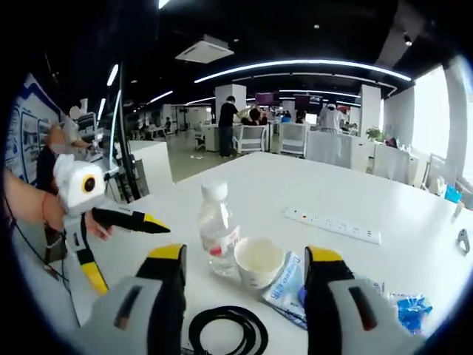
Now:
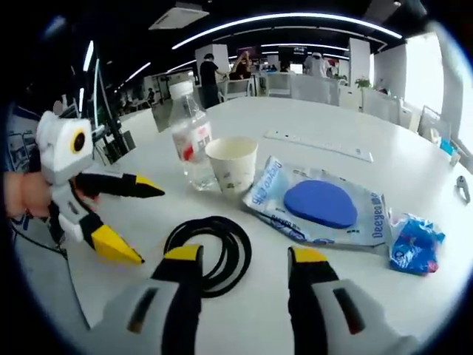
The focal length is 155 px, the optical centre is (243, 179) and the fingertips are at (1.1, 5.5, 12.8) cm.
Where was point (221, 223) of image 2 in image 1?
[240, 313]
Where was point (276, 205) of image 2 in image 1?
[291, 299]
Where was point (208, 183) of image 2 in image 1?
[228, 269]
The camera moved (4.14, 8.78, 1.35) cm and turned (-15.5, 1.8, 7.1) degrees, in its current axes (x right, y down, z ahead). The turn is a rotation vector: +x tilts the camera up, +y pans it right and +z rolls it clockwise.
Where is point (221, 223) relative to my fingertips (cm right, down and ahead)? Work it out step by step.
In image 1: (240, 313)
Lens distortion: too large to triangulate
Depth: about 19.8 cm
Right of the camera: about -2.9 cm
Down from the camera: about 5.8 cm
From the fingertips = (right, down, depth) - fingertips = (-2.9, 5.8, 19.8) - (1.1, 5.5, 12.8) = (-4.0, 0.3, 7.0) cm
Between the fingers? no
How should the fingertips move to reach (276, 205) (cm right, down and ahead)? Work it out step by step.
In image 1: (291, 299)
Lens distortion: too large to triangulate
Depth: about 21.2 cm
Right of the camera = (x - centre x) * depth / focal length = (276 - 243) * 21.2 / 155 = 4.5 cm
Down from the camera = (y - centre y) * depth / focal length = (205 - 179) * 21.2 / 155 = 3.6 cm
From the fingertips = (right, down, depth) - fingertips = (4.5, 3.6, 21.2) - (1.1, 5.5, 12.8) = (3.4, -1.9, 8.4) cm
Between the fingers? no
